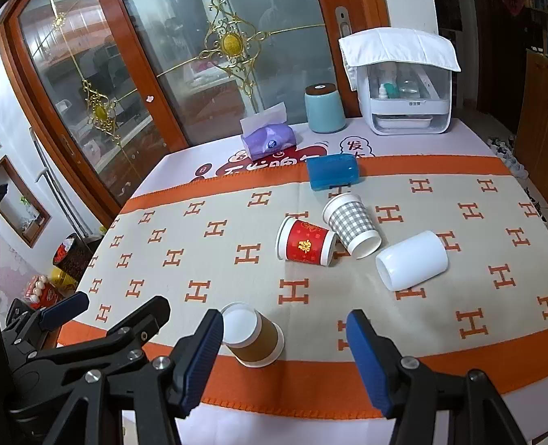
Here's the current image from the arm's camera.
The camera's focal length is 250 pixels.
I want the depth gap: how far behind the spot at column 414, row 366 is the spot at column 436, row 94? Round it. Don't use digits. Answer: forty-two centimetres
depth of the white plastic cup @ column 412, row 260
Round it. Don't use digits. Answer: twenty-eight centimetres
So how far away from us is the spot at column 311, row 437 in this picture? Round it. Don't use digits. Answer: twenty-one centimetres
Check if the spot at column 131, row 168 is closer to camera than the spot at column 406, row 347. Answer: no
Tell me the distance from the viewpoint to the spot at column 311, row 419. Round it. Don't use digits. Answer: twenty-two centimetres
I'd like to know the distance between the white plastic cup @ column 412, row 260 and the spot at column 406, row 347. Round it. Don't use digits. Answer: eleven centimetres
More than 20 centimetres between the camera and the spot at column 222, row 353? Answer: yes
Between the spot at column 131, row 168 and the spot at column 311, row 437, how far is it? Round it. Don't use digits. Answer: one hundred eighty-five centimetres
